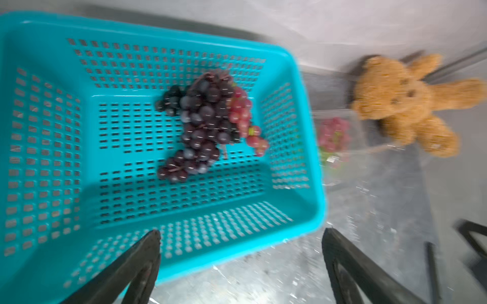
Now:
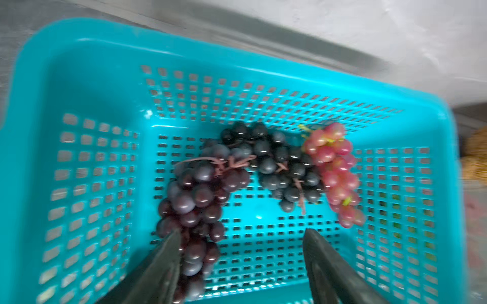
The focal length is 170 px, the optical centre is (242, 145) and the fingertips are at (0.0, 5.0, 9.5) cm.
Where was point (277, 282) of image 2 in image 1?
[211, 202]
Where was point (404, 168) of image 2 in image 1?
[283, 102]
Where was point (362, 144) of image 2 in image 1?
[262, 94]
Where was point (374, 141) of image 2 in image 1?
[267, 90]
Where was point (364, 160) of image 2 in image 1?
[266, 105]
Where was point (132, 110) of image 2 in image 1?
[72, 82]
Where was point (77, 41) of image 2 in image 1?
[19, 23]
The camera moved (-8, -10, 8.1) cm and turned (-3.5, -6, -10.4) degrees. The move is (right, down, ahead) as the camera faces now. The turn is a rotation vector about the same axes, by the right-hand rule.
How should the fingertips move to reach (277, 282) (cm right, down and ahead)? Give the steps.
Match in image 1: (211, 202)
Lens distortion: small
With the camera's turn undone = (211, 202) rotated by (3.5, 6, 10.4) degrees = (221, 185)
Parallax in y = 185 − 282 = -97 px
Pixels from centre = 185 − 145 = 40 px
Depth = (focal length × move down − pixels from centre × move ahead) ÷ parallax = (170 × (-10) − 40 × 8.1) ÷ (-97) = (-1700 − 324) ÷ (-97) = -2024 ÷ (-97) = 20.9 cm
Right of the camera ≈ 4.3 cm
Down from the camera ≈ 15.8 cm
Offset = (right, down, depth) − fingertips = (4.3, 15.8, 20.9) − (0.0, 5.0, 9.5) = (4.3, 10.8, 11.4) cm
Between the fingers? no
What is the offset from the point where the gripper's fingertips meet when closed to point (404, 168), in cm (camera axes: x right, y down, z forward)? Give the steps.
Match in image 1: (283, 102)
Lens distortion: small
With the camera's turn undone = (283, 102) rotated by (3.5, 6, 10.4) degrees = (312, 99)
Parallax in x = 312 − 404 = -92 px
Pixels from centre = 312 − 242 = 70 px
Depth = (focal length × move right − pixels from centre × move ahead) ÷ parallax = (170 × (-8) − 70 × 8.1) ÷ (-92) = (-1360 − 567) ÷ (-92) = -1927 ÷ (-92) = 20.9 cm
Right of the camera = (x − centre x) × depth ÷ focal length = (404 − 242) × 20.9 ÷ 170 = 19.9 cm
Down from the camera = (y − centre y) × depth ÷ focal length = (168 − 145) × 20.9 ÷ 170 = 2.8 cm
Offset = (right, down, depth) − fingertips = (19.9, 2.8, 20.9) − (0.0, 5.0, 9.5) = (19.9, -2.2, 11.4) cm
Between the fingers? no
